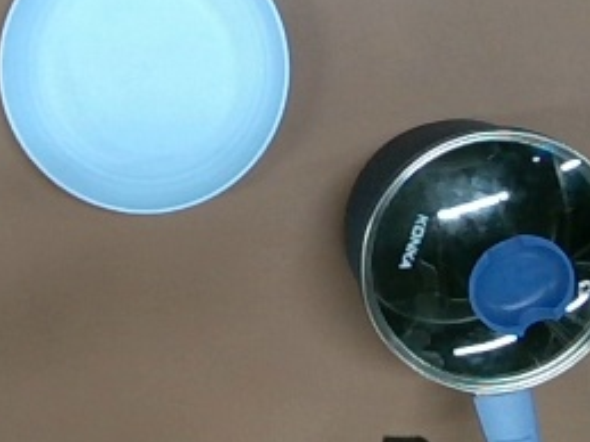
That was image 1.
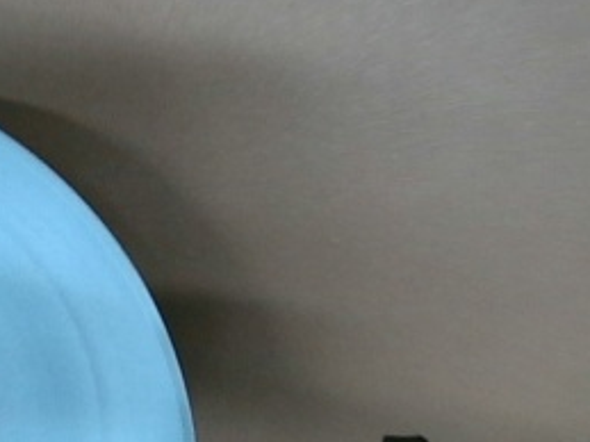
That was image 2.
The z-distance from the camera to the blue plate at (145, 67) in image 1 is 61.1 cm.
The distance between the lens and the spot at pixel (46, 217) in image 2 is 22.4 cm.
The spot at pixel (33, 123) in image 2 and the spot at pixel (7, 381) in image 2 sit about 7.2 cm from each other.
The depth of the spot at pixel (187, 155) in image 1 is 62.7 cm.
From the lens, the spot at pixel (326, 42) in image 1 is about 62.8 cm away.
